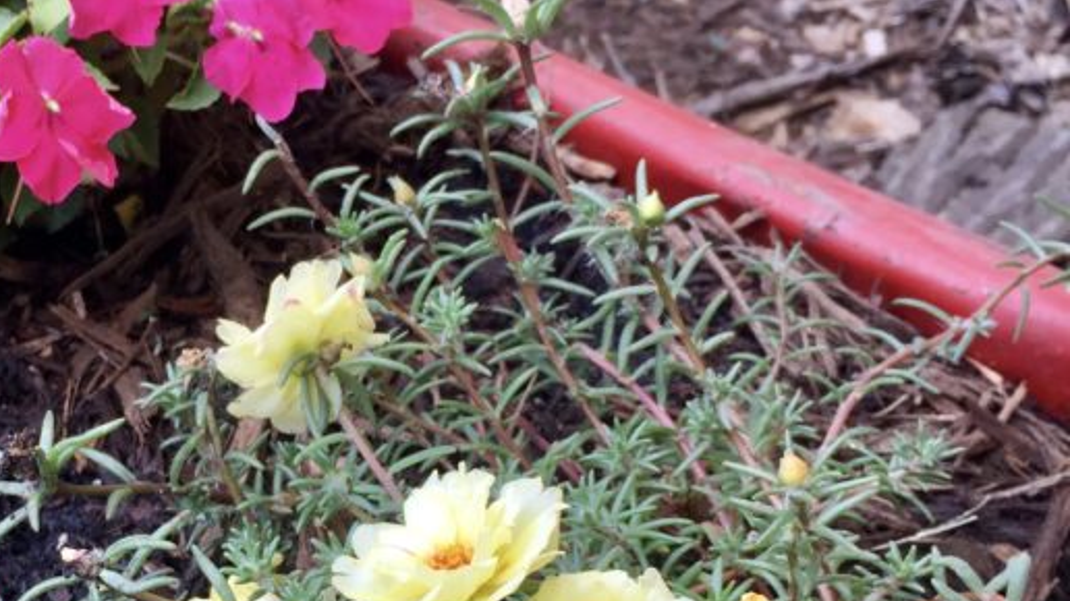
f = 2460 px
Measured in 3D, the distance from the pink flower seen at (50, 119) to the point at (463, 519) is 16.7 centimeters.
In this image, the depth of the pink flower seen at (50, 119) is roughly 60.9 centimeters.
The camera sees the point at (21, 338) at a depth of 72.0 centimeters.
